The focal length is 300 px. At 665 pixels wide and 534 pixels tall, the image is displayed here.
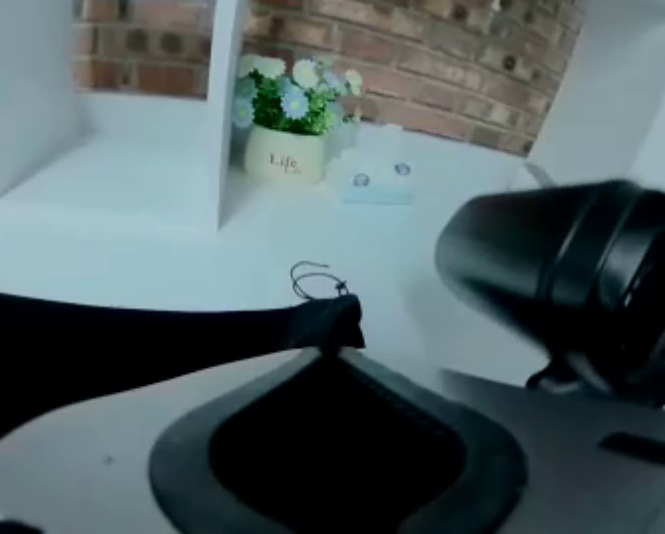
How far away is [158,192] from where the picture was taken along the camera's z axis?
13.19 inches

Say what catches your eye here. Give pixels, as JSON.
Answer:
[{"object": "black cloth bag", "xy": [74, 363]}]

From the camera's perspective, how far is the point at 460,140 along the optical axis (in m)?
0.655

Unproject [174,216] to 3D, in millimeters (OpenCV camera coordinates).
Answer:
(-180, -53, 315)

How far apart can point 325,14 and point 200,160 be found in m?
0.339

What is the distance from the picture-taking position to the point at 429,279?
35.0 cm

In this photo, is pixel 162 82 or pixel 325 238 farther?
pixel 162 82

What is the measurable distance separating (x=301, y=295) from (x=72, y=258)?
0.223 meters

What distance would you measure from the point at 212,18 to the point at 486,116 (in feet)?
2.105

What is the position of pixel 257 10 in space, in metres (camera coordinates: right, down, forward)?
(-0.129, -0.424, 0.381)

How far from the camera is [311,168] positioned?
1.392 feet

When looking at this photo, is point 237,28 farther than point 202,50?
No

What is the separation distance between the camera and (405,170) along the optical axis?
444 mm

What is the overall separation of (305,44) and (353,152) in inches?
9.19

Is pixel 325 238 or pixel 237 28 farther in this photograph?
pixel 325 238

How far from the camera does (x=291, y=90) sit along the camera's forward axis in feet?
1.077

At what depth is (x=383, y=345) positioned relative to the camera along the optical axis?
267 mm

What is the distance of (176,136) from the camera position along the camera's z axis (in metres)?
0.427
